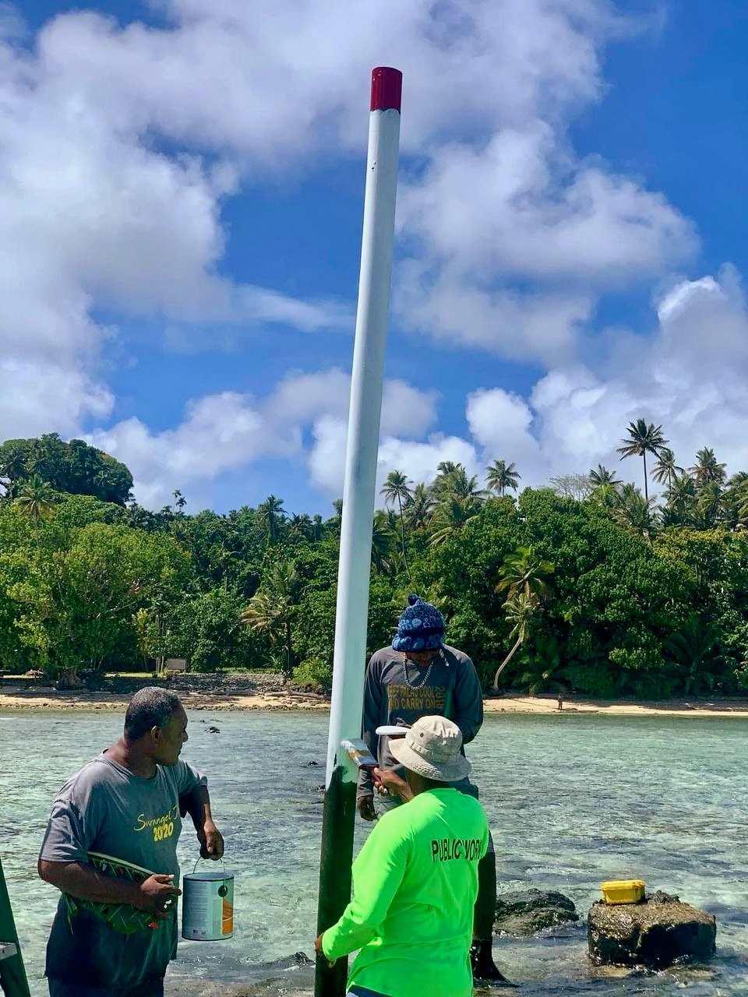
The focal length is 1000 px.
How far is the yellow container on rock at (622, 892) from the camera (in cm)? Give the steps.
Opposite edges: (600, 893), (645, 890)
True size ≈ 34.4 cm
Apparent size = √((645 − 600)² + (893 − 890)²) = 45 px
Distance = focal length × true size / apparent size = 1000 × 34.4 / 45 = 764.4 cm
